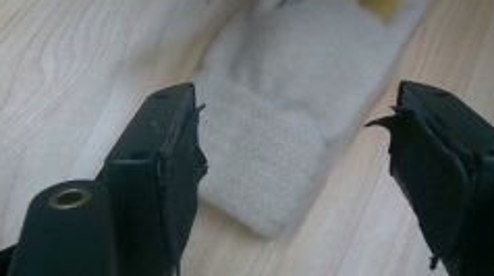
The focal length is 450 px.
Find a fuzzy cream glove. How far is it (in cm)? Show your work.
Location: (295, 67)
Edge pixels: (225, 26), (364, 112)
Apparent size = sqrt((364 - 225)^2 + (112 - 26)^2) = 163 px
True size ≈ 8.9 cm
Distance from the camera = focal length * true size / apparent size = 450 * 8.9 / 163 = 24.6 cm
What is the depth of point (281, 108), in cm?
23.1
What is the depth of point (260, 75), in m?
0.237
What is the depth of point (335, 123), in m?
0.233
